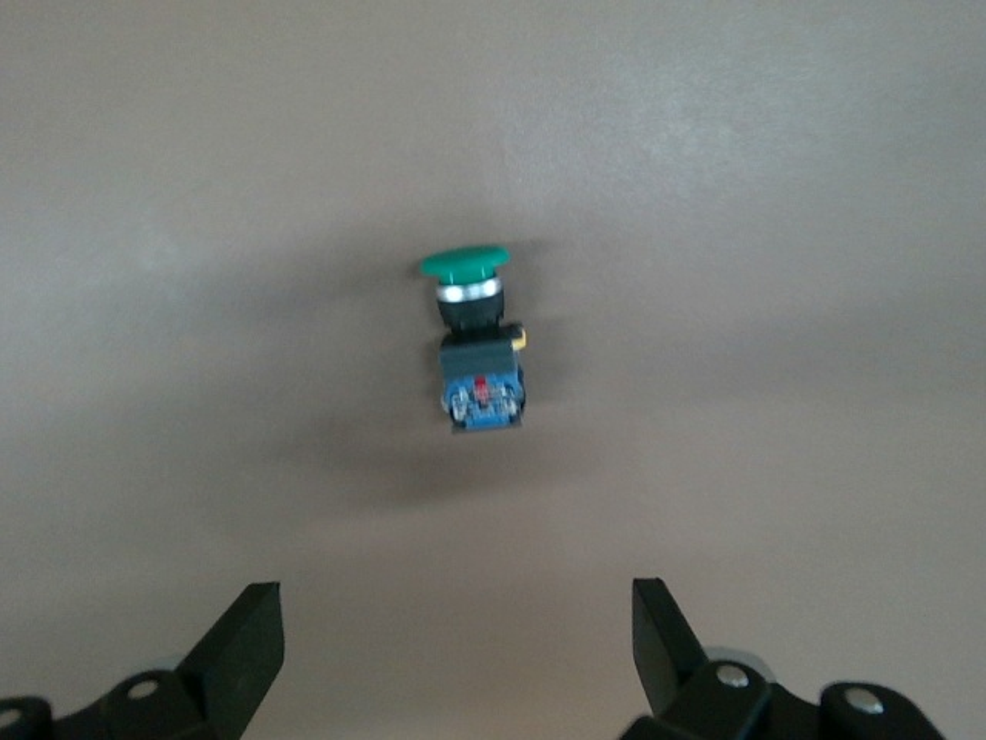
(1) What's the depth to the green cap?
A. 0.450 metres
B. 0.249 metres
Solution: B
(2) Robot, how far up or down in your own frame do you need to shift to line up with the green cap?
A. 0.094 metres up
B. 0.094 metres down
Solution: A
